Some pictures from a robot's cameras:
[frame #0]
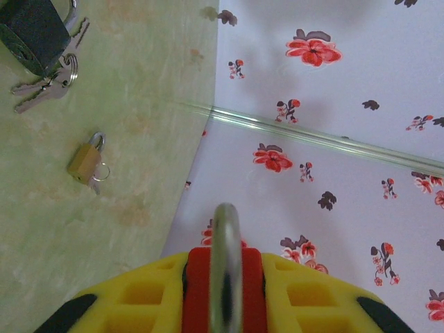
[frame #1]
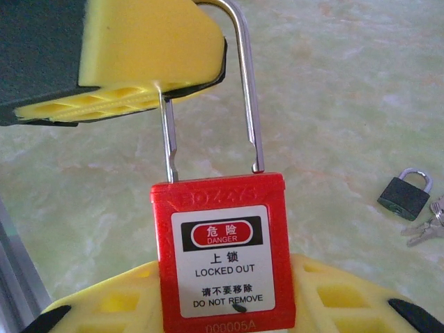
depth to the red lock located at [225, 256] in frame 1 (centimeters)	7.5
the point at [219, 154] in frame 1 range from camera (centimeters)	30.5
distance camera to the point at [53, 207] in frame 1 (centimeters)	29.9
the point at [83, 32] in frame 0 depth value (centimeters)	17.7
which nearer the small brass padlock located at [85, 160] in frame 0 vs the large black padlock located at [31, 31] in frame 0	large black padlock
